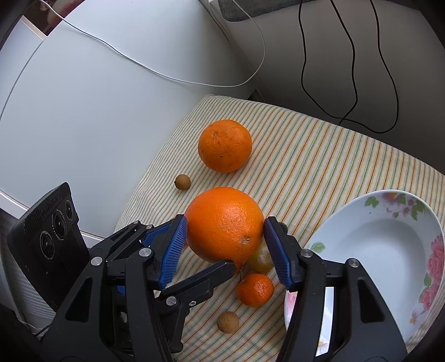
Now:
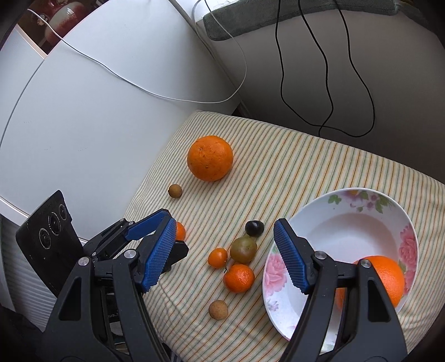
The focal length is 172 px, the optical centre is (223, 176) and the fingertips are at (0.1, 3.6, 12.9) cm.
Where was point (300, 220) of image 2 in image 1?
[335, 224]
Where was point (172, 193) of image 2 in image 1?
[179, 185]
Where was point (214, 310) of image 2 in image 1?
[224, 324]
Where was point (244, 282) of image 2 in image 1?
[262, 296]
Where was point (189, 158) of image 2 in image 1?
[201, 145]
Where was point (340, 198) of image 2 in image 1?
[378, 200]
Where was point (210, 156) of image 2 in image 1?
[226, 143]
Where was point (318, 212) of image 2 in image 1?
[354, 215]
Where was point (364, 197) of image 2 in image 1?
[401, 201]
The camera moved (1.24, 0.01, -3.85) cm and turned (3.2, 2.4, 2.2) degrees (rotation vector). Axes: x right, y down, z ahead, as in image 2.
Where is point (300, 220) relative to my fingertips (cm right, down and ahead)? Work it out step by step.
Match in image 1: (335, 224)
Lens distortion: too large to triangulate
Depth ≈ 16.2 cm
Right of the camera ≈ 8.1 cm
Down from the camera ≈ 4.7 cm
From the fingertips = (right, down, depth) - fingertips = (8.1, 4.7, 16.2) - (0.1, 3.6, 12.9) = (8.0, 1.1, 3.3) cm
Is that point where the fingertips would close? no
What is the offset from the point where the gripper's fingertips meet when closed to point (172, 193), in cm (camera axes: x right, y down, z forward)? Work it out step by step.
Match in image 1: (179, 185)
Lens distortion: small
With the camera's turn undone = (179, 185) rotated by (-3.2, -2.4, -2.2) degrees = (172, 197)
Shift in y = 197 - 193 = 4 px, too small to triangulate
Depth ≈ 29.9 cm
Right of the camera ≈ -9.2 cm
Down from the camera ≈ 3.2 cm
From the fingertips = (right, down, depth) - fingertips = (-9.2, 3.2, 29.9) - (0.1, 3.6, 12.9) = (-9.3, -0.4, 17.0) cm
Is that point where the fingertips would close? no
